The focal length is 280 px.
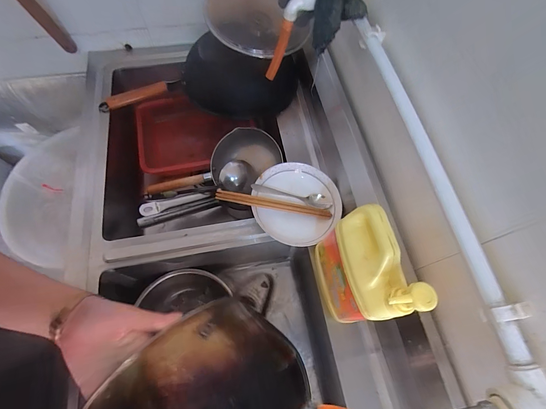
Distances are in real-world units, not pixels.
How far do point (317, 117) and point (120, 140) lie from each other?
60.6 cm

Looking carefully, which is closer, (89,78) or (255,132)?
(255,132)

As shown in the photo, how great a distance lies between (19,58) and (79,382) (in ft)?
2.840

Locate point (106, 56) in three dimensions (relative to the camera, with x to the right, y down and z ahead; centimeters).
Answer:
(-45.9, -40.9, 76.6)

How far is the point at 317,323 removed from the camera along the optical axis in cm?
70.4

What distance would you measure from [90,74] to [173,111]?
23.9cm

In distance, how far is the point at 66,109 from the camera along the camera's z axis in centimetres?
89.4

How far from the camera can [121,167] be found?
33.38 inches

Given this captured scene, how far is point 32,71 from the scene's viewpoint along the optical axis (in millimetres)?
772

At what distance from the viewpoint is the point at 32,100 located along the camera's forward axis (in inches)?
33.28

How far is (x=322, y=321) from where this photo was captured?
2.313 ft

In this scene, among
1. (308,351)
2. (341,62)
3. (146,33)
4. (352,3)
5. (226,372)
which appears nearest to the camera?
(226,372)

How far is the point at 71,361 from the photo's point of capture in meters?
0.283

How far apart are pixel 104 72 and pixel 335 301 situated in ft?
2.784

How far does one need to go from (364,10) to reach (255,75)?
278 millimetres

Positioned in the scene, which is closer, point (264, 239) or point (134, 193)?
point (264, 239)

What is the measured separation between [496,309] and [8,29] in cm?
106.2

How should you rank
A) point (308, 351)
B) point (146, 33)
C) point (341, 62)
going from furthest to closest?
point (146, 33)
point (308, 351)
point (341, 62)

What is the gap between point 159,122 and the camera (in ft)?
3.018

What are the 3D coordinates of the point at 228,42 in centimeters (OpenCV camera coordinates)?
(-9.6, -35.1, 60.3)

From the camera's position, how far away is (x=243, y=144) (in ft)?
2.363

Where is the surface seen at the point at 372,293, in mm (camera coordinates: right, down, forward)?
(130, 115, 360)

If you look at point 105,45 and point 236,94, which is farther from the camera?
point 105,45
